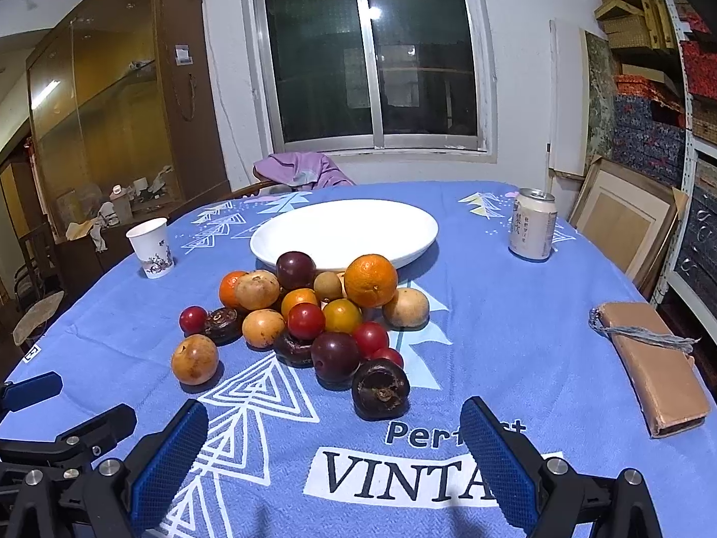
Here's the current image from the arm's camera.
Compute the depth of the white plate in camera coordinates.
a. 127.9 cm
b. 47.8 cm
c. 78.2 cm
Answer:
b. 47.8 cm
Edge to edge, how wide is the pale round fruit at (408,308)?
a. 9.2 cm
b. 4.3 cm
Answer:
b. 4.3 cm
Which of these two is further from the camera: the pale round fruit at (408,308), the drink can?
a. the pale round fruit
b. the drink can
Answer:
b. the drink can
